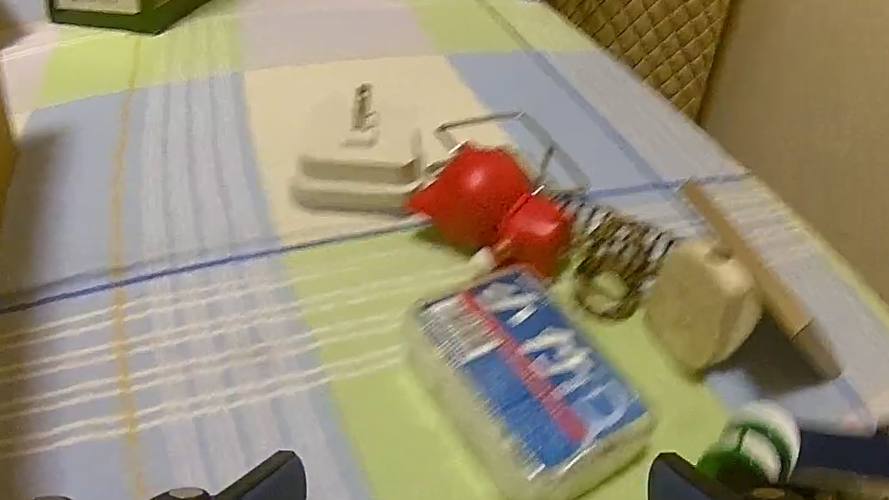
**Tell me how far into the scene the red toy at 478,200 sits, measured from the camera. (in cm) Digits only.**
26.4

**What's the minimum gripper opening that fits around the red toy at 478,200 (cm)? Digits only.**
3.9

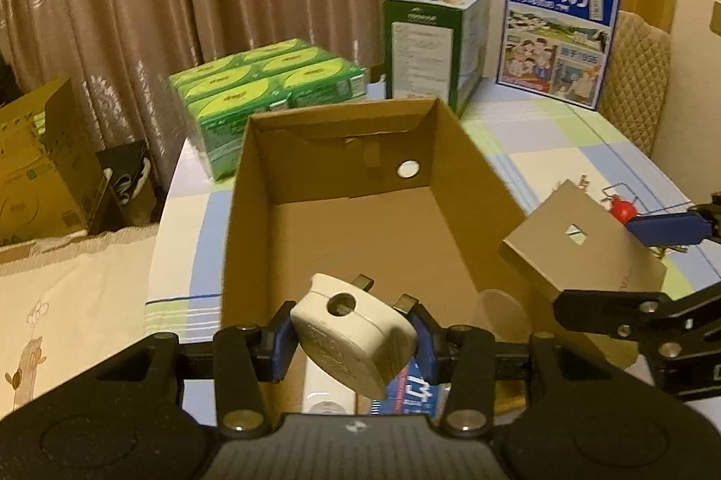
**Tell me how far into the scene the white charger at 352,334 sits, measured from the camera. (in cm) Digits only.**
11.3

**What's the minimum gripper opening that fits around the white charger at 352,334 (cm)? Digits only.**
4.3

